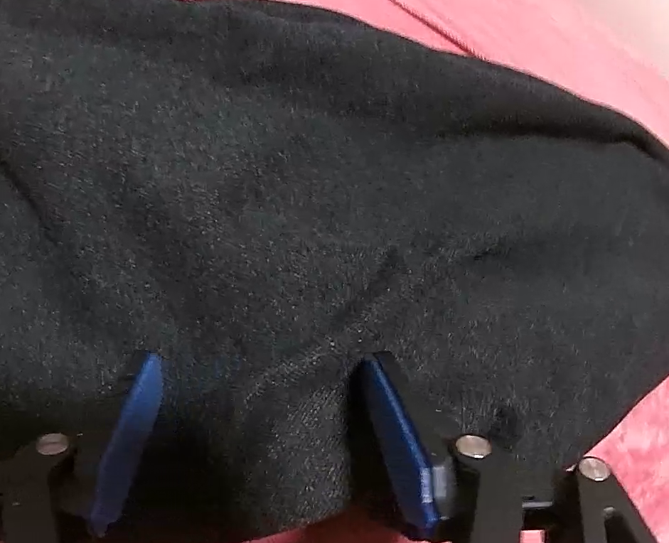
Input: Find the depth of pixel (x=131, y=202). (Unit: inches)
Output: Approximately 5.0 inches.
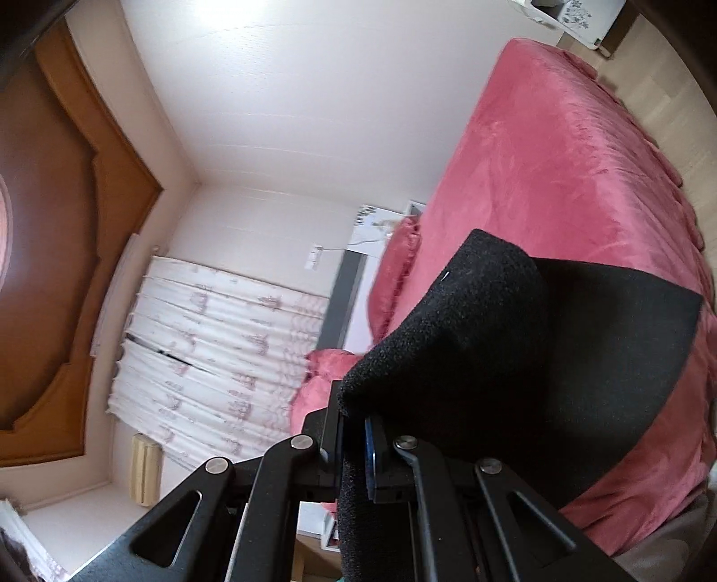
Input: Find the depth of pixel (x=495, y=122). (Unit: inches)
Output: Approximately 21.2 inches.
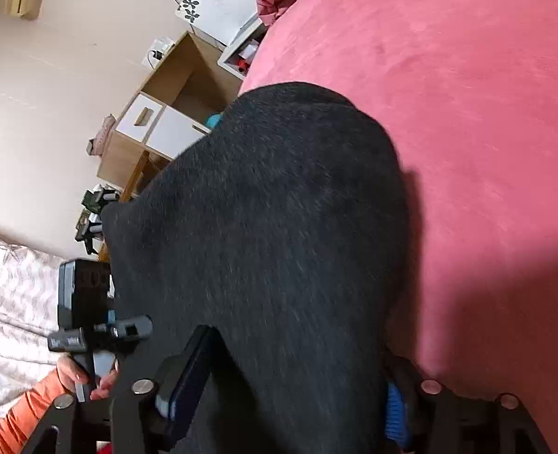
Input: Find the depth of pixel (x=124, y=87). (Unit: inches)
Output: Approximately 68.0 inches.
